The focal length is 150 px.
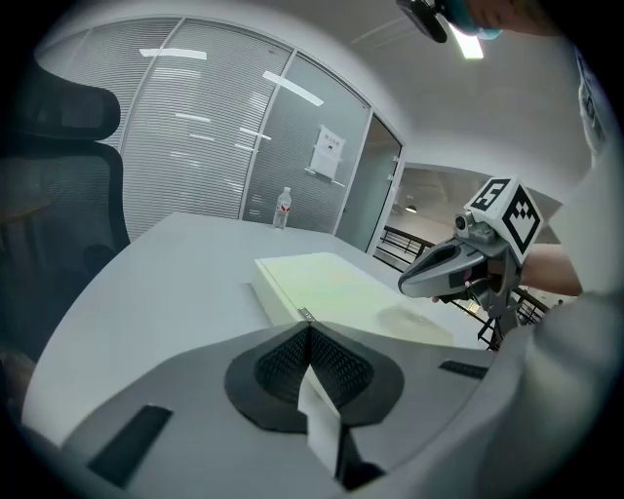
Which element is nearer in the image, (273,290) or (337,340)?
(337,340)

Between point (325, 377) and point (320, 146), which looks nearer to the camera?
point (325, 377)

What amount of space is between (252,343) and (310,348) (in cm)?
4.7

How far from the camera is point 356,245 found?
2325 mm

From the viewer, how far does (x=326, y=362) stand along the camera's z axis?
8.1cm

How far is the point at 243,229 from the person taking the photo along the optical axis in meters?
0.605

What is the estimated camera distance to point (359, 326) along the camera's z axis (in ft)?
0.538

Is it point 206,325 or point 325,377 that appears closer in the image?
point 325,377

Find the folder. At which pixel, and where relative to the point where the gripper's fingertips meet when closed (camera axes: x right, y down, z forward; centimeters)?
(331, 287), offset (2.8, 0.9, 13.2)

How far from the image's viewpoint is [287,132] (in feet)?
3.444

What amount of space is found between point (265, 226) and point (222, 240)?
13.82 inches

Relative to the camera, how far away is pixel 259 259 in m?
0.264

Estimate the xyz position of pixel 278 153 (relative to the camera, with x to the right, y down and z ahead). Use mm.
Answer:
(-273, -830, 1102)

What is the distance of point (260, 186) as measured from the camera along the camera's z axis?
1.154 meters

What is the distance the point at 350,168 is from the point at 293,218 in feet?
2.884

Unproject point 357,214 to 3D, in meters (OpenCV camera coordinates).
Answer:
(0.691, -0.535, 2.084)

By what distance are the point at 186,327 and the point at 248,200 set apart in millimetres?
1193

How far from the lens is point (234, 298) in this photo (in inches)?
8.92
